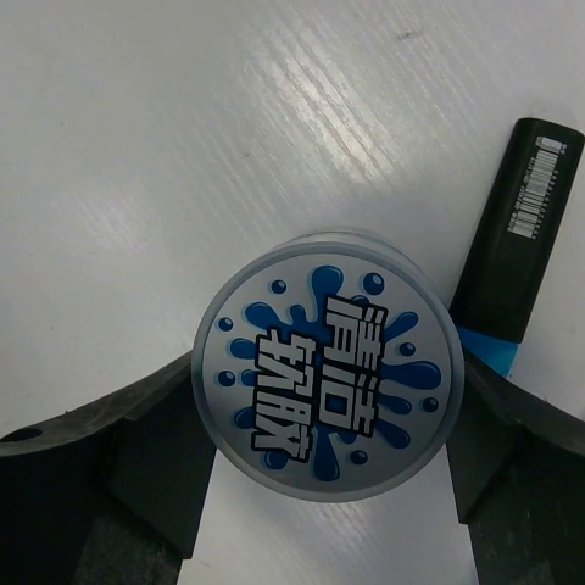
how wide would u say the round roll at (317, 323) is 2.4 inches
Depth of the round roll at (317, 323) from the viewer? 4.0 inches
